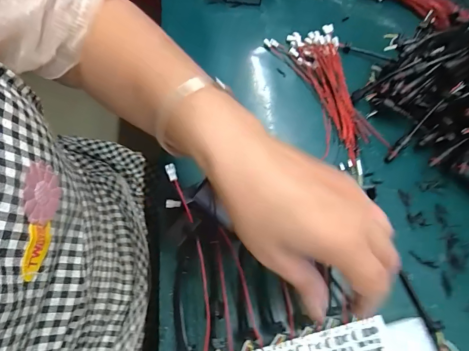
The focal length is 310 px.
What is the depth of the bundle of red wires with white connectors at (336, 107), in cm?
37.6
